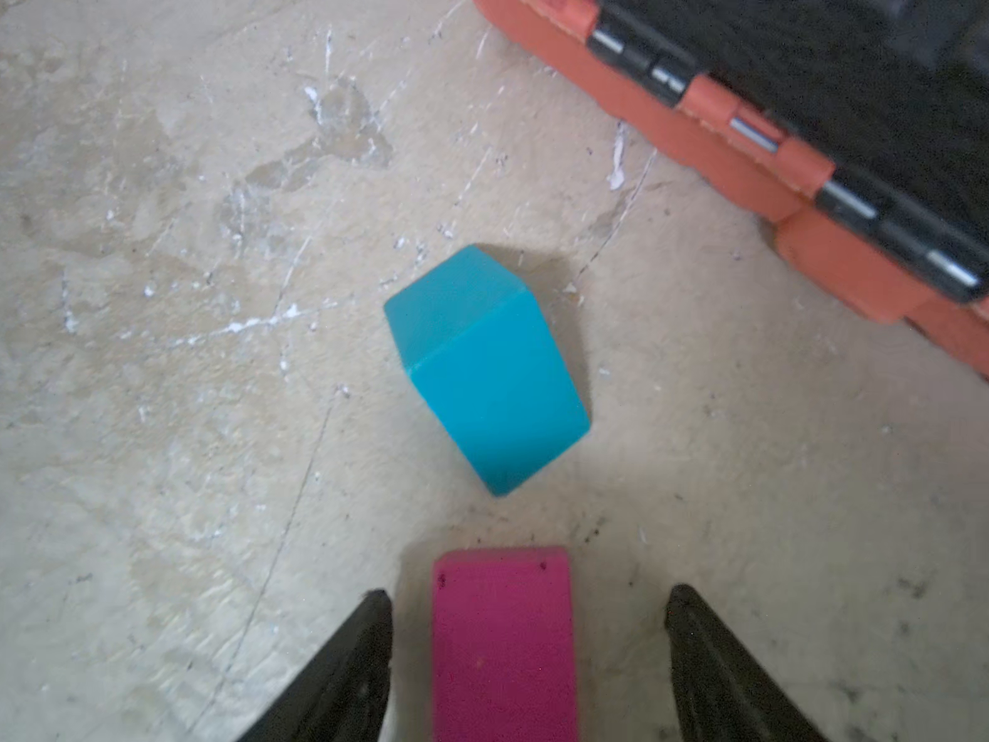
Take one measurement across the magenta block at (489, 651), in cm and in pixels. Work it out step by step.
Actual size ≈ 2.8 cm
Edge pixels: (432, 653), (573, 649)
Size in the image = sqrt((573 - 432)^2 + (653 - 649)^2) = 141 px
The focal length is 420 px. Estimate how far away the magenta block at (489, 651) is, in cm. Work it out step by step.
Depth = focal length * actual size / size in the image = 420 * 2.8 / 141 = 8.3 cm
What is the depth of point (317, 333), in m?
0.115
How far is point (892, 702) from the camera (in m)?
0.093
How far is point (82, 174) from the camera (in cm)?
12.8
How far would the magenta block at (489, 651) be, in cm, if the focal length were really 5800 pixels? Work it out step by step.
Depth = focal length * actual size / size in the image = 5800 * 2.8 / 141 = 115.2 cm
